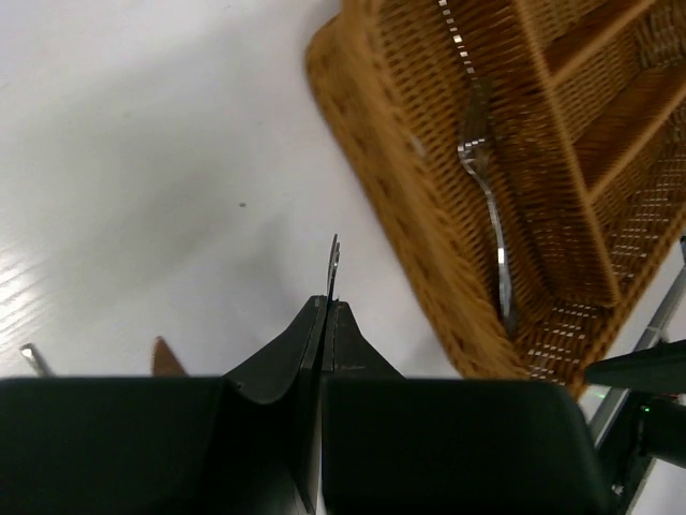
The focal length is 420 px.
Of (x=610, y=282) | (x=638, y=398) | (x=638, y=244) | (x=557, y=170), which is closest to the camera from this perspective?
(x=557, y=170)

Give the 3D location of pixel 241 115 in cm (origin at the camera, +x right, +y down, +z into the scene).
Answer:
(-5.0, -7.3, 20.9)

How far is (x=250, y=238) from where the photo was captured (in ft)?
0.70

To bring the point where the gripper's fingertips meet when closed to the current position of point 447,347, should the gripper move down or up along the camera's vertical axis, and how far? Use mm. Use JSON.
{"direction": "down", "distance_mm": 42}

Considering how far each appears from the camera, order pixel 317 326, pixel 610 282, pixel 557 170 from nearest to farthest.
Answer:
pixel 317 326 → pixel 557 170 → pixel 610 282

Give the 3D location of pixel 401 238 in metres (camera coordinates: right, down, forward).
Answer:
(0.034, -0.013, 0.250)

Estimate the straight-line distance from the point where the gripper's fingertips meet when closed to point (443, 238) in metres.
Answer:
0.08

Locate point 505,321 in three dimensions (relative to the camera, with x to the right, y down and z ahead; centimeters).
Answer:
(12.2, 4.5, 31.5)

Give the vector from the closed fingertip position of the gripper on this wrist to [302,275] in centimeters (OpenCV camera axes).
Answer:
(-1.6, -0.9, 8.3)

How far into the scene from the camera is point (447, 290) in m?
0.23

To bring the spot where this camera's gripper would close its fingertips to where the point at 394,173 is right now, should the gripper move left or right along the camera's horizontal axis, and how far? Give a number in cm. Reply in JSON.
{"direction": "right", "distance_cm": 3.0}

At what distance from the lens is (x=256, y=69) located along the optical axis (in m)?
0.21

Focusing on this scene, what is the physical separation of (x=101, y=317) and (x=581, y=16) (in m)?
0.42

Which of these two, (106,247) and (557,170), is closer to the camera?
(106,247)

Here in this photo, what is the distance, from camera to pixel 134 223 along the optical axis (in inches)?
7.29

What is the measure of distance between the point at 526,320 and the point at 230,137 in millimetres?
263

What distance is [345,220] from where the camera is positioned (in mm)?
246

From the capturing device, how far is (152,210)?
7.44 inches

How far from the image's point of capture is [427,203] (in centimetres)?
19.8

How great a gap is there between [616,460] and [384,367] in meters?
0.48

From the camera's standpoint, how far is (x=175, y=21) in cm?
19.0

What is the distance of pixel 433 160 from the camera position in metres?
0.27

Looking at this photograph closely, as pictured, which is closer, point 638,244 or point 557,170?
point 557,170

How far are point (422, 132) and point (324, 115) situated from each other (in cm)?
6.9

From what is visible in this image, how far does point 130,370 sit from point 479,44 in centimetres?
27.1

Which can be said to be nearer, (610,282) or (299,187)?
(299,187)

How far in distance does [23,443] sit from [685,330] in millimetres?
682
